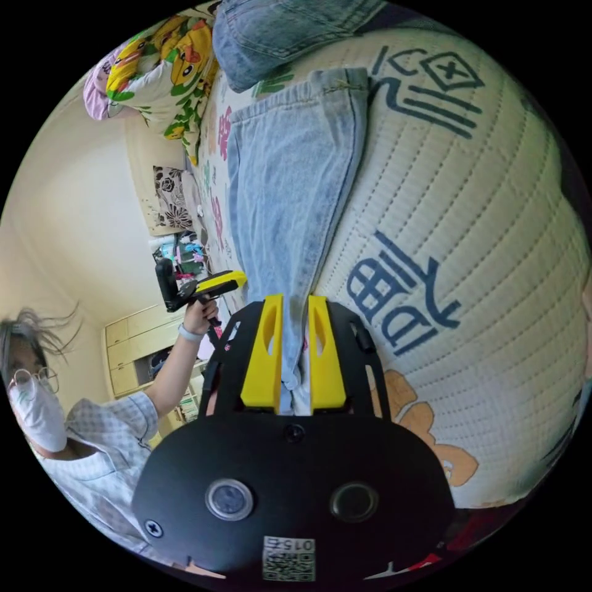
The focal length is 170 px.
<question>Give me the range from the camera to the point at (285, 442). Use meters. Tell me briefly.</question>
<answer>The camera sees the point at (285, 442) at a depth of 0.042 metres.</answer>
